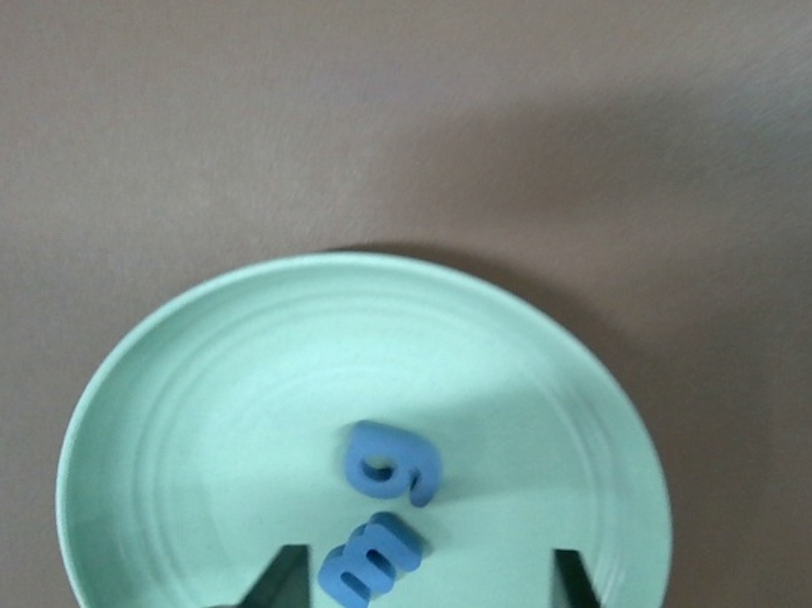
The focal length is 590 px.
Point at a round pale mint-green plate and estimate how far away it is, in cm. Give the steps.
Pixel: (206, 442)
Edge pixels: (58, 489), (664, 489)
Apparent span = 664 - 58 = 606 px
Physical span ≈ 19.2 cm
Depth = focal length × physical span / apparent span = 590 × 19.2 / 606 = 18.7 cm
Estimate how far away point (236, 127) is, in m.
0.176
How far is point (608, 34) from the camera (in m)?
0.167
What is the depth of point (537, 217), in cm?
18.2
